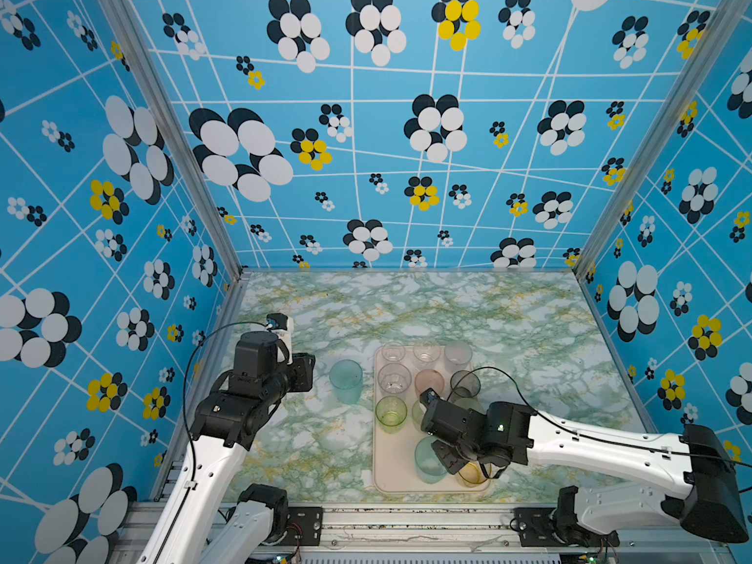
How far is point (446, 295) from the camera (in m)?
1.17
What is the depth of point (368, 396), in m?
0.94
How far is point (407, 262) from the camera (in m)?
1.25
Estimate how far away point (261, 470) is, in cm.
83.2
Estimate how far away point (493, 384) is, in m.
0.97
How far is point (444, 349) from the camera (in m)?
0.94
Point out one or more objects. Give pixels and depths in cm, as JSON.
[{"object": "small clear faceted glass", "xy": [426, 352], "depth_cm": 88.1}, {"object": "clear textured plastic cup", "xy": [454, 352], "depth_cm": 93.7}]
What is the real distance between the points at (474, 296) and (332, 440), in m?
0.62
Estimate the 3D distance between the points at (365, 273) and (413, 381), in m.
0.49
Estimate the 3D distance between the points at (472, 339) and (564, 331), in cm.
27.9
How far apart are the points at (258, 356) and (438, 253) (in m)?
0.83
